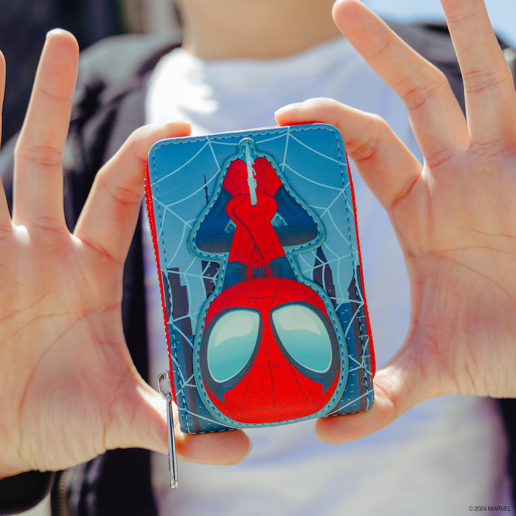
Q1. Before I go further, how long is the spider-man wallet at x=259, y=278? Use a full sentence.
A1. The overall length of the spider-man wallet at x=259, y=278 works out to 109 mm.

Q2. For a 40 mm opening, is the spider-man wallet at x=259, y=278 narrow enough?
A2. No

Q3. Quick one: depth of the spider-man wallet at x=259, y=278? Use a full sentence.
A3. By my estimate, the spider-man wallet at x=259, y=278 is 231 mm from the camera.

